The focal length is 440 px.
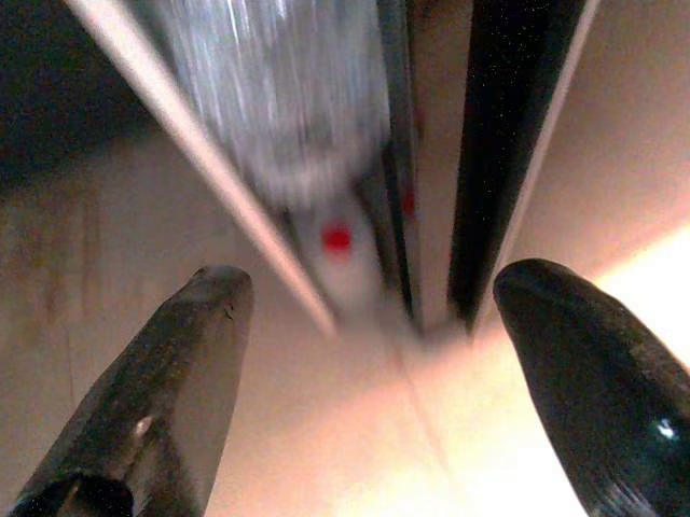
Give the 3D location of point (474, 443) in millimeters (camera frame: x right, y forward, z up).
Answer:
(182, 631, -268)

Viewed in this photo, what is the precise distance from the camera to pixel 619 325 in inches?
2.74

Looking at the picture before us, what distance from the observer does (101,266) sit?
0.858 m

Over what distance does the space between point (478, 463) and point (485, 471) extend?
0.52 inches

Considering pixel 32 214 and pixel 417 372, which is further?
pixel 32 214

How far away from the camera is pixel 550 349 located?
0.082 m

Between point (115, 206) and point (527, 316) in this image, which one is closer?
point (527, 316)

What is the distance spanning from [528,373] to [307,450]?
0.643 metres

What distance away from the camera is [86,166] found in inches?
39.25

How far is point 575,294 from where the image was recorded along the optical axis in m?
0.079

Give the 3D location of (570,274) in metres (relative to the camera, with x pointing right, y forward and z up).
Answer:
(0.044, 0.087, -0.003)

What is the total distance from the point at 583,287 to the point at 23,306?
40.81 inches

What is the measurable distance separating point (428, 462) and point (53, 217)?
2.937 feet

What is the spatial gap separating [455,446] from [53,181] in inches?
39.58

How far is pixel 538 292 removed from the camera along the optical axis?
0.085 m

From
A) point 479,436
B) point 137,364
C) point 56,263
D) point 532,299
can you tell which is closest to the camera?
point 137,364

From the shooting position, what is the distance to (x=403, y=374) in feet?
2.277

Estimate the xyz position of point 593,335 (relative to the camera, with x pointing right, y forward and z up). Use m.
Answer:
(0.039, 0.070, -0.012)

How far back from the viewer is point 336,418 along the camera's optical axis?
26.82 inches

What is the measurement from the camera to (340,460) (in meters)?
0.654

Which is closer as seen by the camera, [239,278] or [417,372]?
[239,278]

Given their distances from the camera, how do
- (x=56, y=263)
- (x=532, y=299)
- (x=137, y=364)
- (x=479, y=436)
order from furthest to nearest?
1. (x=56, y=263)
2. (x=479, y=436)
3. (x=532, y=299)
4. (x=137, y=364)

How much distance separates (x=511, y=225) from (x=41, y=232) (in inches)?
38.23
